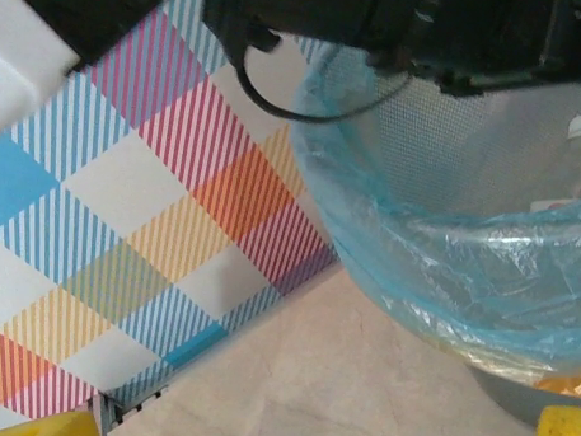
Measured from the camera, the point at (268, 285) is 0.642 m away.
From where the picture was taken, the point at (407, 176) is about 0.362 m away.
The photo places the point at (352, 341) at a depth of 0.506 m.
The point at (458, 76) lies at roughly 0.234 m from the camera.
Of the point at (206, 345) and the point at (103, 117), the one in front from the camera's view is the point at (103, 117).
